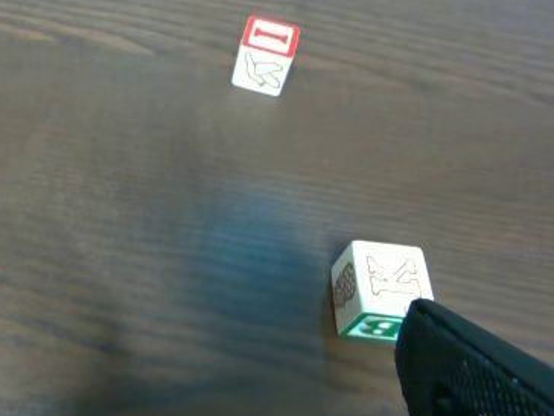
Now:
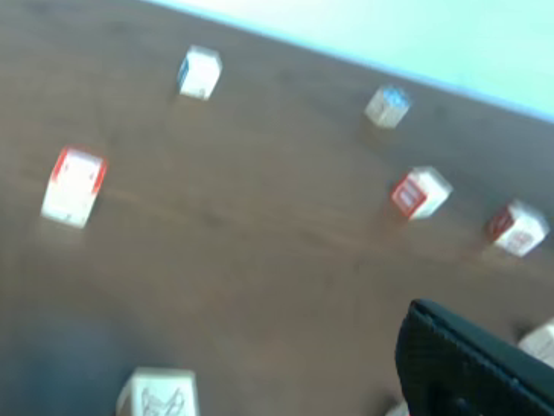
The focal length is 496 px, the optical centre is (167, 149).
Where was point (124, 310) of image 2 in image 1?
[329, 181]
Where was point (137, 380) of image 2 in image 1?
[358, 249]
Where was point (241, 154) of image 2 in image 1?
[456, 14]
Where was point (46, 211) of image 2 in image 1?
[237, 81]
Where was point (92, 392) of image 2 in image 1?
[302, 261]
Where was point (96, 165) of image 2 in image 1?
[288, 31]
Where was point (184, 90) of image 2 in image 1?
out of view
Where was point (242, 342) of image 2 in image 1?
[473, 220]
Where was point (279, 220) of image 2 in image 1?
[512, 86]
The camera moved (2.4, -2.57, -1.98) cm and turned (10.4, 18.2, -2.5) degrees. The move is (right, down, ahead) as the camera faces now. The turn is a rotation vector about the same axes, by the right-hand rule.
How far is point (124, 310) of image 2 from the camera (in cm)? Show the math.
In image 1: (329, 181)
Lens distortion: small
Without the rotation = (329, 181) rotated by (-10.4, -18.2, 2.5) degrees = (164, 274)
Parallax in x = 164 - 124 = 40 px
Pixels from centre = 164 - 167 = -3 px
Depth = (focal length · move right - pixels from centre · move ahead) / parallax = (496 · 2.4 - (-3) · (-1.98)) / 40 = (1190.4 - 5.94) / 40 = 1184.46 / 40 = 29.6 cm
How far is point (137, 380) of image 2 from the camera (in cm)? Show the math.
In image 1: (358, 249)
Lens distortion: small
Without the rotation = (358, 249) rotated by (-10.4, -18.2, 2.5) degrees = (191, 343)
Parallax in x = 191 - 137 = 54 px
Pixels from centre = 191 - 167 = 24 px
Depth = (focal length · move right - pixels from centre · move ahead) / parallax = (496 · 2.4 - 24 · (-1.98)) / 54 = (1190.4 - (-47.52)) / 54 = 1237.92 / 54 = 22.9 cm
